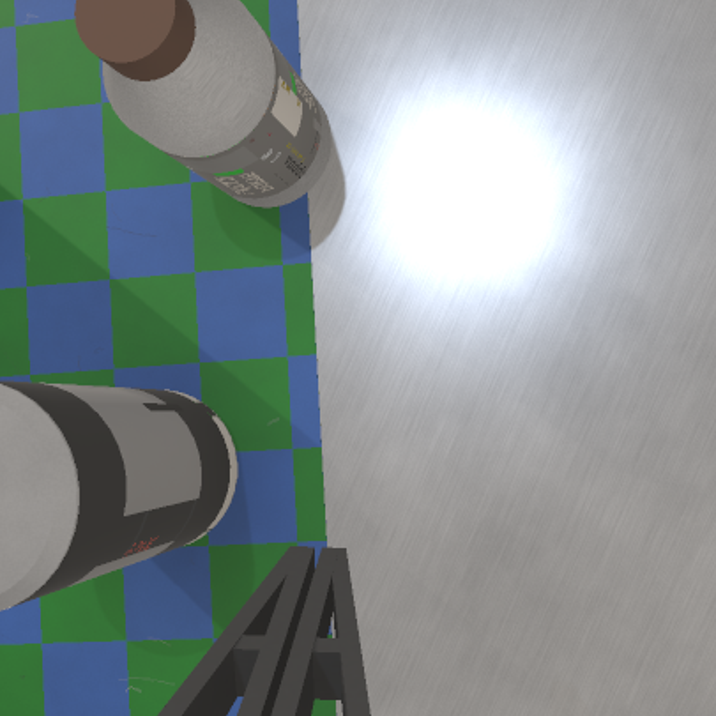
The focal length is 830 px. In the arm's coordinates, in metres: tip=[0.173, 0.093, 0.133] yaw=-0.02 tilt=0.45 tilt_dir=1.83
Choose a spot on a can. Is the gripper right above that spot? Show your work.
Can: at (46, 487)
Spot straight below the gripper: (483, 459)
Gap right in the image ≈ -0.108 m
Gap up in the image ≈ -0.005 m
Image right, in the arm's axes = (cos(yaw), sin(yaw)) = (cos(-0.02), sin(-0.02)) = (1.000, -0.020)
Image up, in the arm's axes = (-sin(yaw), cos(yaw)) = (0.020, 1.000)
Move = gap right × image right + gap up × image up = -0.108 × (1.000, -0.020) + (-0.005) × (0.020, 1.000) = (-0.108, -0.003) m
Goal = tip + move = (0.173, 0.093) + (-0.108, -0.003) = (0.065, 0.090) m
Length of the move = √((-0.108)² + (-0.003)²) = 0.108 m
Lined up (within 0.02 m)? 0.108 ≥ 0.02, so no
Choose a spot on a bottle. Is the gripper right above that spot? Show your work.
Bottle: at (204, 82)
Spot straight below the gripper: (483, 459)
Gap right in the image ≈ -0.081 m
Gap up in the image ≈ 0.116 m
Image right, in the arm's axes = (cos(yaw), sin(yaw)) = (cos(-0.02), sin(-0.02)) = (1.000, -0.020)
Image up, in the arm's axes = (-sin(yaw), cos(yaw)) = (0.020, 1.000)
Move = gap right × image right + gap up × image up = -0.081 × (1.000, -0.020) + 0.116 × (0.020, 1.000) = (-0.079, 0.118) m
Goal = tip + move = (0.173, 0.093) + (-0.079, 0.118) = (0.094, 0.211) m
Length of the move = √((-0.079)² + 0.118²) = 0.142 m
Lined up (within 0.02 m)? 0.142 ≥ 0.02, so no
